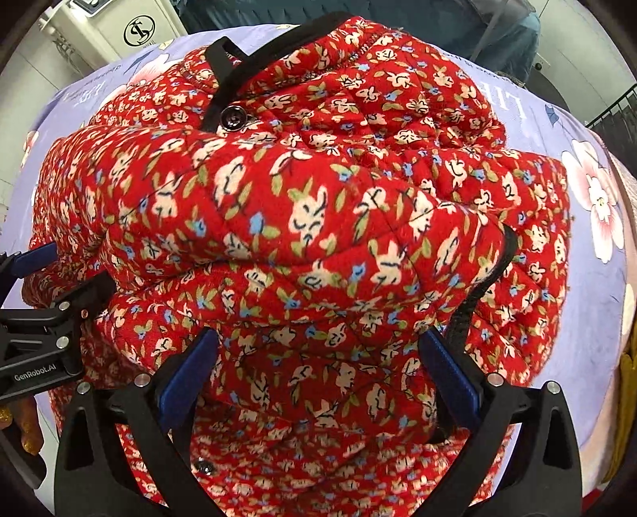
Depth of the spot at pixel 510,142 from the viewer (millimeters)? Approximately 143 millimeters.
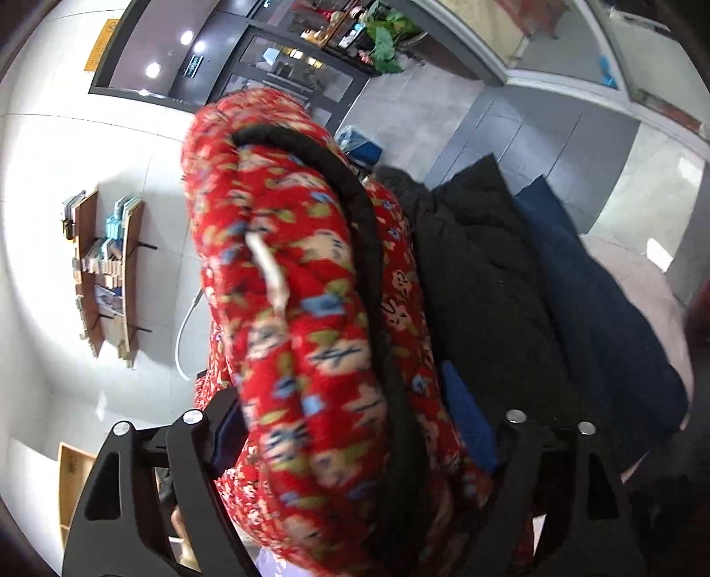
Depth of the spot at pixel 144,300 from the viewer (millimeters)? Approximately 1294 millimeters.
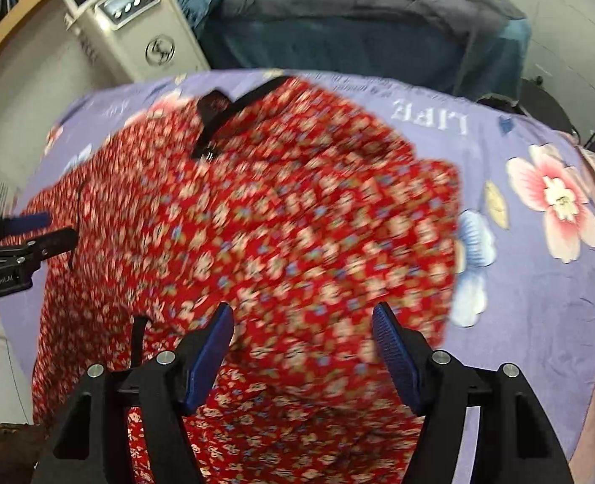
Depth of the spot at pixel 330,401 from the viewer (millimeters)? Approximately 126 millimeters.
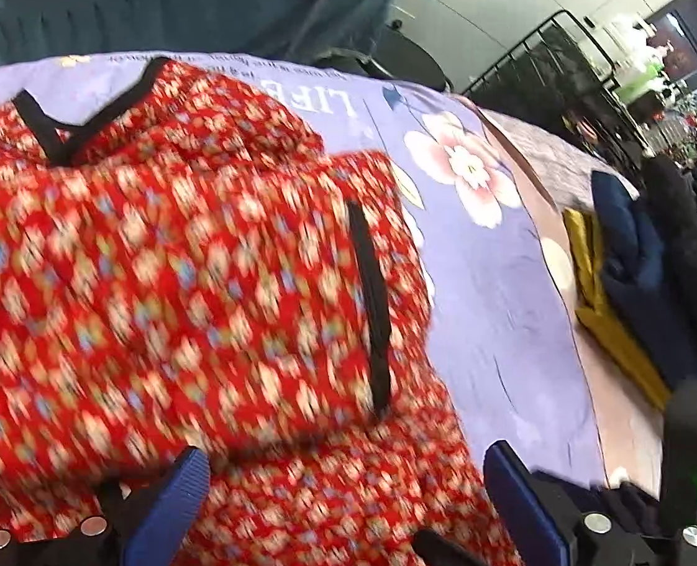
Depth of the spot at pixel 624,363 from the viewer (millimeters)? Approximately 377 millimeters.
